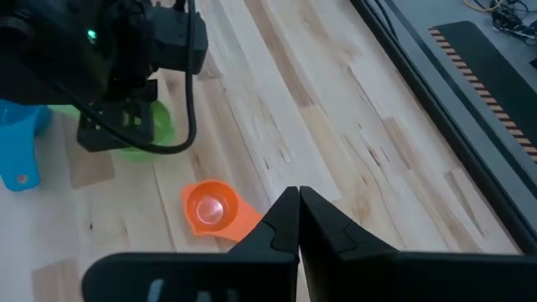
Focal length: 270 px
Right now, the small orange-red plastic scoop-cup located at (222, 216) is 22.8 centimeters from the gripper tips.
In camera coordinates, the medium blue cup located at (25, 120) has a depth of 29.6 centimeters.
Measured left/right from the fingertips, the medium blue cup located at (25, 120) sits 28.5 centimeters left.
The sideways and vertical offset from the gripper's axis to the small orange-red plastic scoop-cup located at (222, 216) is 7.0 centimeters left and 12.7 centimeters down.
